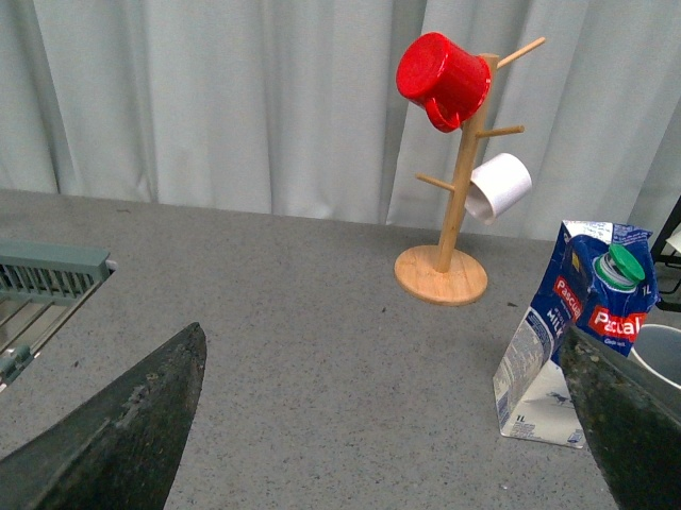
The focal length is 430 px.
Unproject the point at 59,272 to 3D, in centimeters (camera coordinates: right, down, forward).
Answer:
(-40.6, 1.5, 60.7)

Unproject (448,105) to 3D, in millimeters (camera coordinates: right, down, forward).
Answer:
(108, -157, 424)

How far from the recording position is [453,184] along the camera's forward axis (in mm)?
523

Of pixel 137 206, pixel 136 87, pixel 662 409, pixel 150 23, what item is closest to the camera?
pixel 662 409

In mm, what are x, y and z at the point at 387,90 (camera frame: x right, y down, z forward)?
(69, -249, 616)

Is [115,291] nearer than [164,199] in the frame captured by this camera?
Yes

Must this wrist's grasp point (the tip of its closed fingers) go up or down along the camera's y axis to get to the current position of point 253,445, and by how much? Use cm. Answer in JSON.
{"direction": "down", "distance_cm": 14.6}

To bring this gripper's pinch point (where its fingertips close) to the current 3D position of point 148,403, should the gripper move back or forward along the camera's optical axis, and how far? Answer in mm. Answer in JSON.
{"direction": "back", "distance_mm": 28}

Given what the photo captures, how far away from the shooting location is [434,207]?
2.319 ft

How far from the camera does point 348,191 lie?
0.701 m

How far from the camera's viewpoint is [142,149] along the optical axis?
720 millimetres

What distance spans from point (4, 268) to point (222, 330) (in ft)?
1.223

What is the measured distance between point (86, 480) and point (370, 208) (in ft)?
2.199

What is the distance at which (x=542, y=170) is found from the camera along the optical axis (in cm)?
65.9

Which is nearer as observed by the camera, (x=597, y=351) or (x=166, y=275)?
(x=597, y=351)

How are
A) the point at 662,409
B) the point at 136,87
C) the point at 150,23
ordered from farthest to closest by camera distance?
the point at 136,87 → the point at 150,23 → the point at 662,409

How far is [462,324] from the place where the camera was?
1.739ft

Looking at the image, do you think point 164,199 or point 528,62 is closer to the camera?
point 528,62

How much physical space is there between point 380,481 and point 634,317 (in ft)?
0.768

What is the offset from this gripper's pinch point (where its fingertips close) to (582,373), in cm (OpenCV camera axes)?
(4.2, 0.6, -1.1)

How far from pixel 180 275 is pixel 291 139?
27.5 cm

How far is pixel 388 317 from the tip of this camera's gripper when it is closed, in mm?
439

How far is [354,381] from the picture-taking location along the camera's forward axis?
44.5 cm

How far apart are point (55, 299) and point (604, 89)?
83.7 centimetres

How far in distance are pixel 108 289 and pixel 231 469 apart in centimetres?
31.8

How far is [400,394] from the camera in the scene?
0.435 m

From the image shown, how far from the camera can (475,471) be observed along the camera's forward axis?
0.371 metres
